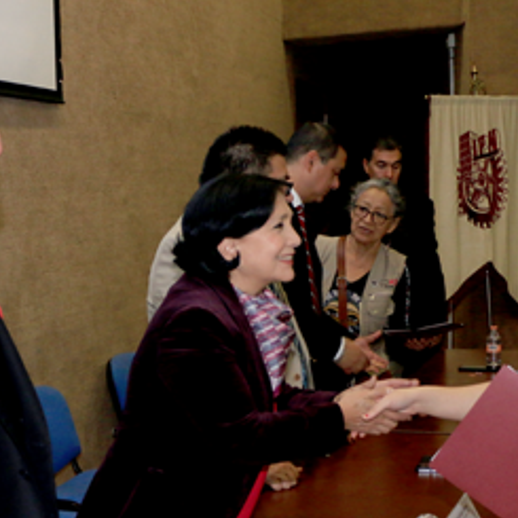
### Determine whether the woman wearing scarf at pixel column 212, row 396 or the patterned scarf at pixel column 269, row 330 is closer to the camera.
(A) the patterned scarf (B) the woman wearing scarf
B

